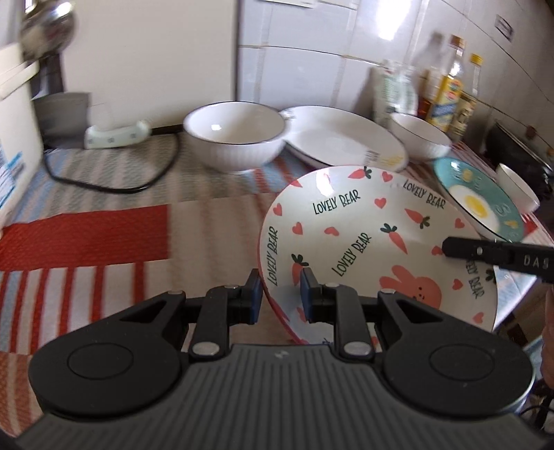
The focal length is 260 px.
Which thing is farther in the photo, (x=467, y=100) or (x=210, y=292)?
(x=467, y=100)

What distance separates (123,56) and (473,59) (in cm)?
70.9

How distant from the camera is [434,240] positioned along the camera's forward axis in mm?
193

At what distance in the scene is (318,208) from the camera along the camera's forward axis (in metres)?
0.202

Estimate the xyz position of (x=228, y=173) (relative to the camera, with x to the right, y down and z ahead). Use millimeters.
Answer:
(-61, -49, 302)

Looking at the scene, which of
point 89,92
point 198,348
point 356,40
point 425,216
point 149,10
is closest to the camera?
point 198,348

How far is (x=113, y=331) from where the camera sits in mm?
59

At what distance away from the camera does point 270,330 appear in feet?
0.588

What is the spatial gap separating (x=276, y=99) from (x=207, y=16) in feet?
0.651

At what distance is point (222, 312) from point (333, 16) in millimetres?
455

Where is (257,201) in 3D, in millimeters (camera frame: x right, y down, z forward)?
(-23, -14, 276)

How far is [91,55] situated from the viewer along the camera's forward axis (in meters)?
0.234

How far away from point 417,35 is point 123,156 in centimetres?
58.0

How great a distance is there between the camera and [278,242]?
0.170 metres

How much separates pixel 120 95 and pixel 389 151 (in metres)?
0.415

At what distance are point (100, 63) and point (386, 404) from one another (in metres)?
0.423

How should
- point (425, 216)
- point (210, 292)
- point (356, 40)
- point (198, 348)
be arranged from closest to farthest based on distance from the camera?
point (198, 348)
point (210, 292)
point (425, 216)
point (356, 40)

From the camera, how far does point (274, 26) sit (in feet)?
1.073

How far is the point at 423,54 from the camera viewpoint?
1.360 feet

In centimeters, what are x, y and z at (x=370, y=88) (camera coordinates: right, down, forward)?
(18.4, -25.3, 45.4)

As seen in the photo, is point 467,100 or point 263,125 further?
point 467,100

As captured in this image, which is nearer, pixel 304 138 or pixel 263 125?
pixel 263 125

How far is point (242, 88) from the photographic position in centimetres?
39.3
